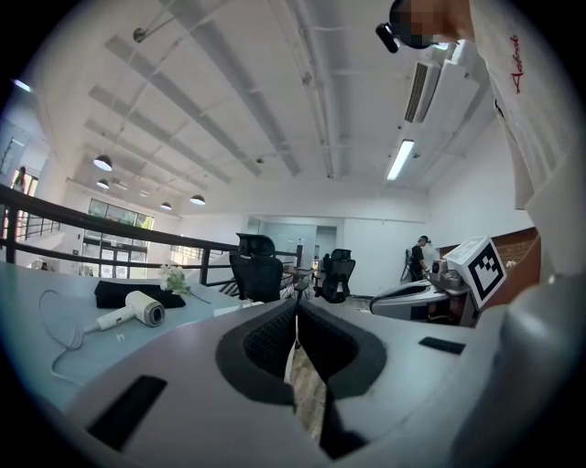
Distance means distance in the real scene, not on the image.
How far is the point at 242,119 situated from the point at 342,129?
2241mm

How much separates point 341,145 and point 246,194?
3.645m

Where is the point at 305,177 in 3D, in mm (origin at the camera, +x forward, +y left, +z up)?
(4332, -314, 1750)

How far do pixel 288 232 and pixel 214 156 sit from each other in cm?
389.1

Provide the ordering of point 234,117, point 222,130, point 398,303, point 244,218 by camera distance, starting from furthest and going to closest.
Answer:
point 244,218 → point 222,130 → point 234,117 → point 398,303

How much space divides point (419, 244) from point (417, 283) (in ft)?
13.509

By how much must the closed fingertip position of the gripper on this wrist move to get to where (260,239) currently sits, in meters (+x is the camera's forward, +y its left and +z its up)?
(0.848, 0.258, -0.010)

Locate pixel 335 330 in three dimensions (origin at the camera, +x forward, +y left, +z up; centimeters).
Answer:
(6.4, -2.2, -5.4)

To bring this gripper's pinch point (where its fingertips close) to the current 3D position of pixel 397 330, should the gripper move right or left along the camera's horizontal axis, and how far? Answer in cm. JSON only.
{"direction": "right", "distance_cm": 4.0}

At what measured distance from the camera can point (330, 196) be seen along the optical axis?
13.083 feet

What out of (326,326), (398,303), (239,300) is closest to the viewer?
(326,326)

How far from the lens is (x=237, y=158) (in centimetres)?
378.0

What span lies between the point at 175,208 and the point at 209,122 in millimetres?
4668

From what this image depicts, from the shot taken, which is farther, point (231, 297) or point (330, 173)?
point (330, 173)

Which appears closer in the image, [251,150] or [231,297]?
[231,297]

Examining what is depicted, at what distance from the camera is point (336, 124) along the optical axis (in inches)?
88.59

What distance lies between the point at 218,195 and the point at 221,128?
3.106 meters

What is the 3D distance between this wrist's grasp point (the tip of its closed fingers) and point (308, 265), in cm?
533.3

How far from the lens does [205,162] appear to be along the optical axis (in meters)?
4.054

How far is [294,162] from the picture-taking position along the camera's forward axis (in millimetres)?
3911

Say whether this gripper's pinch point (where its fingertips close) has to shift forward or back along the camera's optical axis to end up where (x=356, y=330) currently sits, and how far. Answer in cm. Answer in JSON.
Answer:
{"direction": "back", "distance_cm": 5.3}

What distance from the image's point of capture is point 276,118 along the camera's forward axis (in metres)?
2.439

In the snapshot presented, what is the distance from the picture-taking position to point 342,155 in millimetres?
3212

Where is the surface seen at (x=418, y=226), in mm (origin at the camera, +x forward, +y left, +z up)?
(3103, -3439, 135)

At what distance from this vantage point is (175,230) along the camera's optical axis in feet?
18.389

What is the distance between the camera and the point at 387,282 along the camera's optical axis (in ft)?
10.209

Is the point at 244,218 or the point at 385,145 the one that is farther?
the point at 244,218
